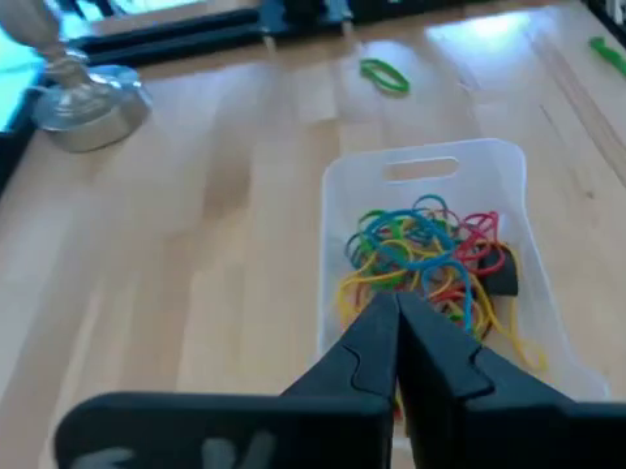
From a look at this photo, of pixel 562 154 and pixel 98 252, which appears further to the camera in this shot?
pixel 98 252

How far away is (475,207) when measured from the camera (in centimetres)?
35.5

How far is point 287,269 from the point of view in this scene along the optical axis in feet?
1.170

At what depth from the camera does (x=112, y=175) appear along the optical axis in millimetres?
480

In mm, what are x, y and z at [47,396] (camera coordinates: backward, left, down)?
(-330, 200, 123)

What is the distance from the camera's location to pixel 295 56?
0.560 meters

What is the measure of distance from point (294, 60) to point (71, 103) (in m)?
0.270

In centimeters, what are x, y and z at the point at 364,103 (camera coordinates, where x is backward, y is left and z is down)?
(-47.1, -5.8, -14.7)

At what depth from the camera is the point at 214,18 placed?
62.8 centimetres

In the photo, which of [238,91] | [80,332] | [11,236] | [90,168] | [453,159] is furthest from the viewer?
[238,91]

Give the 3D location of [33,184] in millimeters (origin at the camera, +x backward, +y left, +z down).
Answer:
(-498, 315, -57)

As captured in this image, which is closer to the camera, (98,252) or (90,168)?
(98,252)

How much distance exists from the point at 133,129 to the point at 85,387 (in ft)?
1.032

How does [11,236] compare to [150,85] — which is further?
[150,85]

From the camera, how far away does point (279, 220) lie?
39.1 centimetres

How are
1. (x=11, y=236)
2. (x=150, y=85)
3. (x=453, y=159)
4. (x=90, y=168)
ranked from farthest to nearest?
1. (x=150, y=85)
2. (x=90, y=168)
3. (x=11, y=236)
4. (x=453, y=159)

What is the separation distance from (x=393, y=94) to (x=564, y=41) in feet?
0.704

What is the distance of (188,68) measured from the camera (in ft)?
1.943

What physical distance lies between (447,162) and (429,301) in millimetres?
167

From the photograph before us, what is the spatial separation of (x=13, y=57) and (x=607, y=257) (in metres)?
3.756

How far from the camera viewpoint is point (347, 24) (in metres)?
0.556

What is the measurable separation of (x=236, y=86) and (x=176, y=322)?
1.060 ft

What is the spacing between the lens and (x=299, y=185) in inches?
16.30
